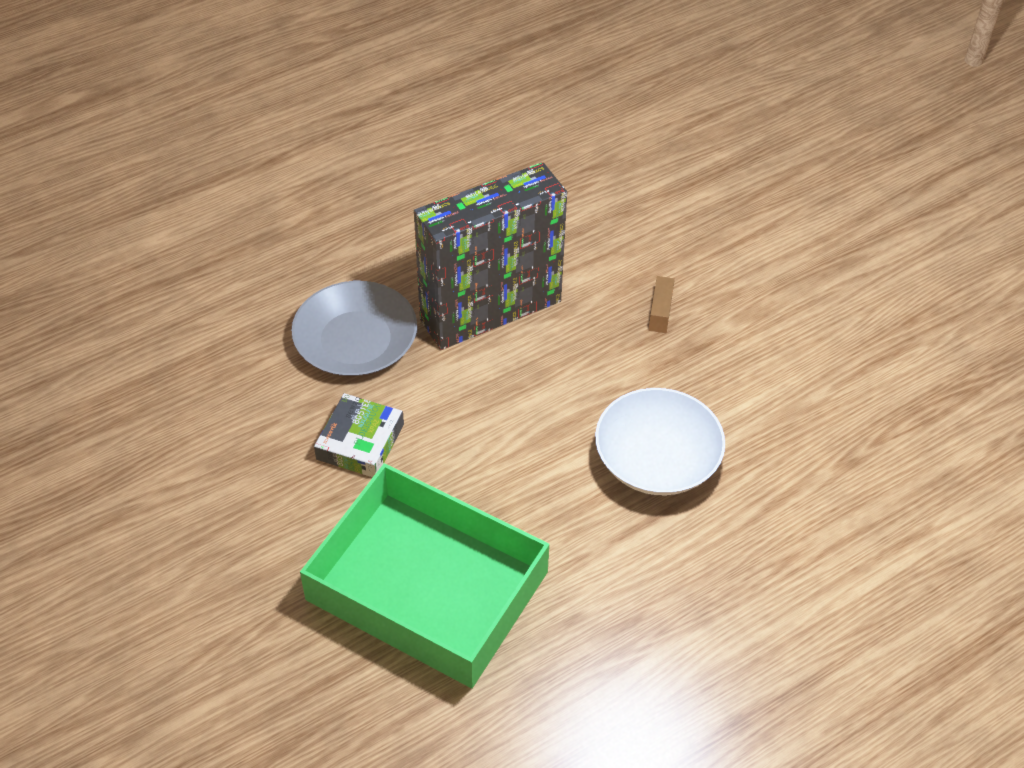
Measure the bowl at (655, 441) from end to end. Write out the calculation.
Physical size ~ 15.0 cm
Endpoints: (596, 441), (724, 441)
Apparent size = 724 - 596 = 128 px
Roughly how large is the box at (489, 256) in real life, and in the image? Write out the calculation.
Physical size ~ 19.1 cm
Endpoints: (418, 283), (564, 229)
Apparent size = sqrt((564 - 418)**2 + (283 - 229)**2) = 156 px
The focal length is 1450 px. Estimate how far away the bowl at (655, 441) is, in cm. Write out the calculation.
Depth = focal length * physical size / apparent size = 1450 * 15.0 / 128 = 169.9 cm
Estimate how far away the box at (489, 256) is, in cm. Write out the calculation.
Depth = focal length * physical size / apparent size = 1450 * 19.1 / 156 = 177.5 cm
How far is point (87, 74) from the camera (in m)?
2.148
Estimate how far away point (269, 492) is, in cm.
168.4
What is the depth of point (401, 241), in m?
1.940
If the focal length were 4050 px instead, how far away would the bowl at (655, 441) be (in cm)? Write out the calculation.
Depth = focal length * physical size / apparent size = 4050 * 15.0 / 128 = 474.6 cm
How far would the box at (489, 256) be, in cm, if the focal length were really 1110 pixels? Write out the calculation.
Depth = focal length * physical size / apparent size = 1110 * 19.1 / 156 = 135.9 cm
